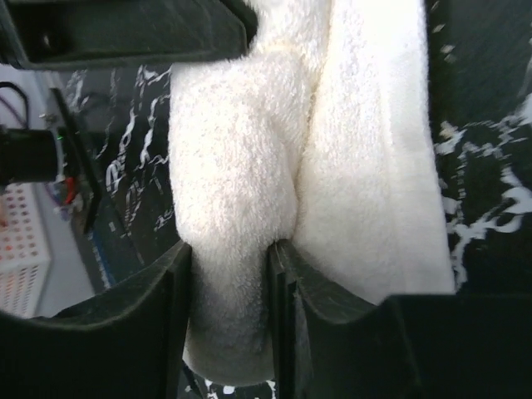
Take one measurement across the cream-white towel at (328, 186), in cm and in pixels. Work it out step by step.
Physical size ≈ 9.3 cm
Edge pixels: (173, 198), (436, 178)
Size in pixels = √((436 − 173)² + (198 − 178)²) = 264 px
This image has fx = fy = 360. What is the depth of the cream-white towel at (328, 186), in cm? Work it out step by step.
Depth = focal length × physical size / size in pixels = 360 × 9.3 / 264 = 12.7 cm
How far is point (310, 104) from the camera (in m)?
0.14
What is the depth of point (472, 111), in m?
0.11
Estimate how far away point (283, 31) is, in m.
0.13
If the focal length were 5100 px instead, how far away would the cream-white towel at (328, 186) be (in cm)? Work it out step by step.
Depth = focal length × physical size / size in pixels = 5100 × 9.3 / 264 = 179.7 cm
